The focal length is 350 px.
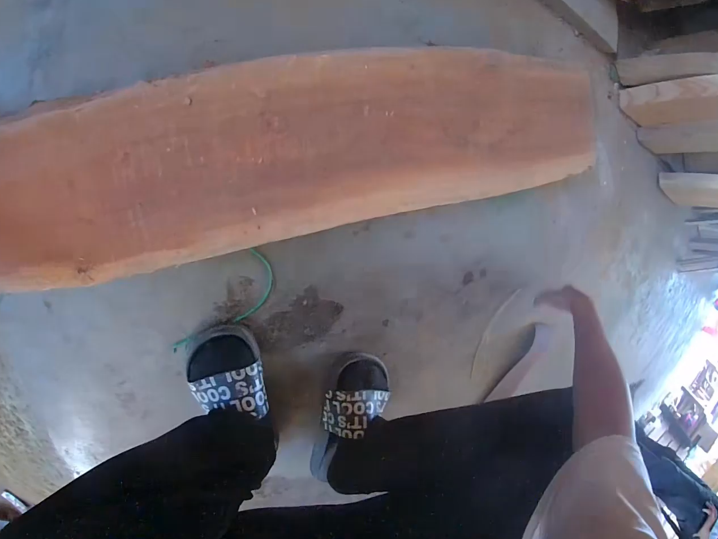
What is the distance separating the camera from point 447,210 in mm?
459

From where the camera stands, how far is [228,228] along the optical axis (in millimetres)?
319

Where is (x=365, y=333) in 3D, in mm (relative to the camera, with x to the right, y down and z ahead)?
(10, 96, 523)

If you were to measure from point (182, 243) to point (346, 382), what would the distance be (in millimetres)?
339

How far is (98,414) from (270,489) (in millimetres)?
419

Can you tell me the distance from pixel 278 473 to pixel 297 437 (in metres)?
0.127

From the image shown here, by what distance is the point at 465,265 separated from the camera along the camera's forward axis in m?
0.542

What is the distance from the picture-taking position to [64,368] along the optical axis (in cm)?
37.8

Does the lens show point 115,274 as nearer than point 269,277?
Yes

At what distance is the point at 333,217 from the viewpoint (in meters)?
0.356

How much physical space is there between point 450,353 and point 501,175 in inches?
13.53

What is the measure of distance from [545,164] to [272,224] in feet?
1.188

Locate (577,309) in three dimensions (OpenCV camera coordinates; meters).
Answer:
(0.348, 0.056, 0.469)

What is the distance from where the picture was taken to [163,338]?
416mm

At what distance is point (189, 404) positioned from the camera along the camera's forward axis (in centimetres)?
46.6

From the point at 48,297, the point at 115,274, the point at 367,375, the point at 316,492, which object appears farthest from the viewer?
the point at 316,492

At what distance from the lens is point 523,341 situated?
70.1cm

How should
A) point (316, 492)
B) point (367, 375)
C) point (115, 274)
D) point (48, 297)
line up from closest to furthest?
1. point (115, 274)
2. point (48, 297)
3. point (367, 375)
4. point (316, 492)

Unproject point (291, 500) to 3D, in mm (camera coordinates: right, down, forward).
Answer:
(-146, 543, 676)

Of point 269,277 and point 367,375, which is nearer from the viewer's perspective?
point 269,277

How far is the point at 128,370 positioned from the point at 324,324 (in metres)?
0.308

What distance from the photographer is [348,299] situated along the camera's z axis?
48.9 centimetres

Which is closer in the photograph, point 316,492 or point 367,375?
point 367,375
